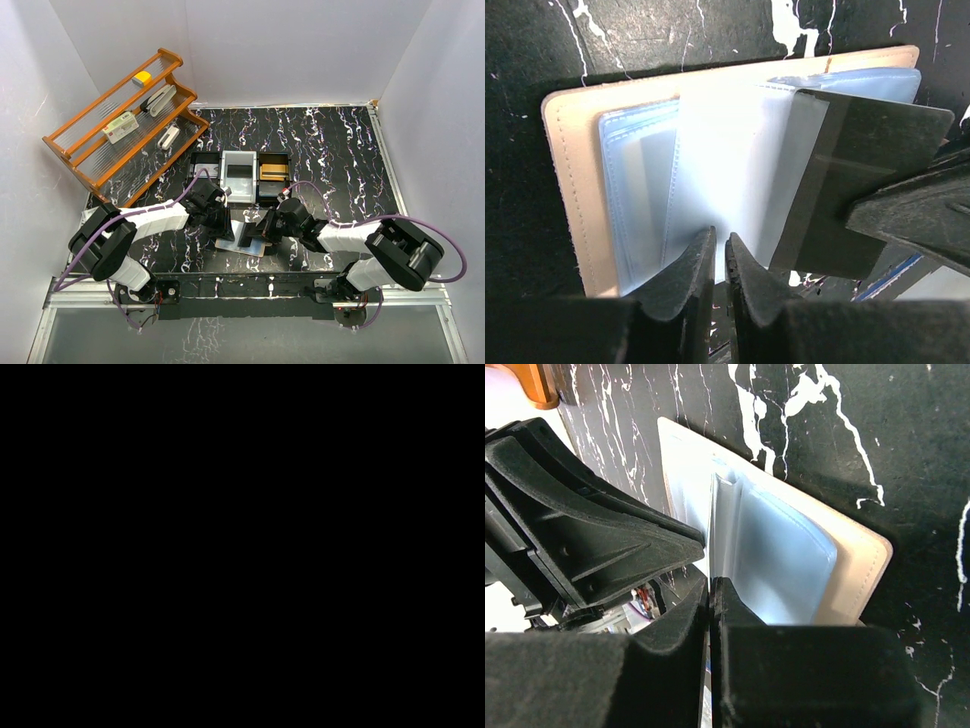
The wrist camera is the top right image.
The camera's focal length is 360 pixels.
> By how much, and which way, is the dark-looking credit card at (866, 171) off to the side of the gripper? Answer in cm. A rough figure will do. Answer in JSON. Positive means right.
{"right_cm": 6}
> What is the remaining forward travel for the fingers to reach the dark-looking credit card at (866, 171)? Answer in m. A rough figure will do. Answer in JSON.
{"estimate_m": 0.01}
